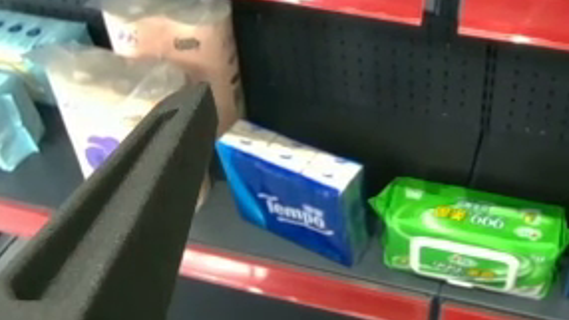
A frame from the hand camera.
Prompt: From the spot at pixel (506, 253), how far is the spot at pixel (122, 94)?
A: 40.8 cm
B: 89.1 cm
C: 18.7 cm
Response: A

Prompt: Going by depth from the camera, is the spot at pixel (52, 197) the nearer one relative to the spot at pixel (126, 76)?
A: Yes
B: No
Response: B

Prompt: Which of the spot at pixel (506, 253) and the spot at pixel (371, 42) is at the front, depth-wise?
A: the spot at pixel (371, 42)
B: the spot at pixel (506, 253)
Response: B

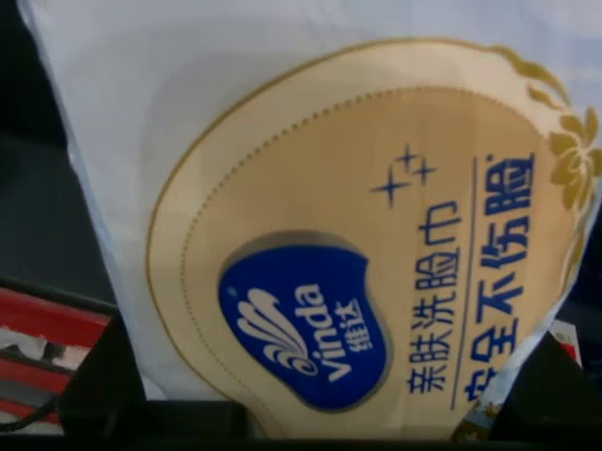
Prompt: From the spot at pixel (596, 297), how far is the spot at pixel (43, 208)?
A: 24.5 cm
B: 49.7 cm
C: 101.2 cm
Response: B

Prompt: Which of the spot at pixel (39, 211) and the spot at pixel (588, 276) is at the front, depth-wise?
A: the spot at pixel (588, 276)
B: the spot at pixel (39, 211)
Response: B

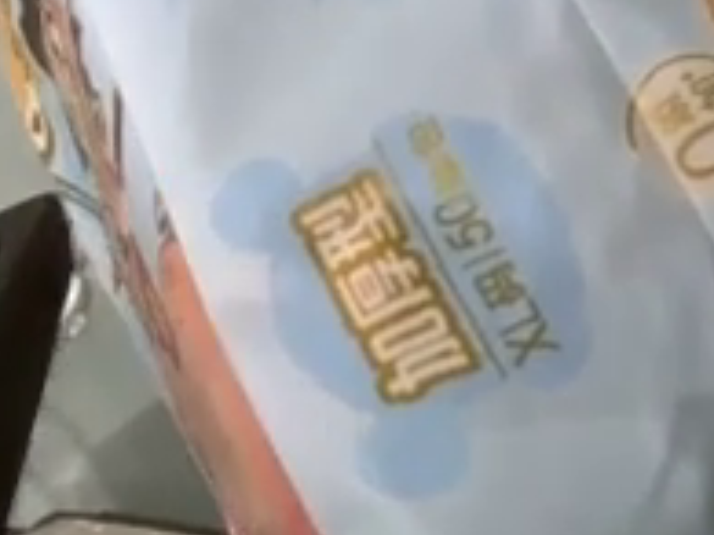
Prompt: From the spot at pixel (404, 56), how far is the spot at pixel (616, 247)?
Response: 2.2 cm

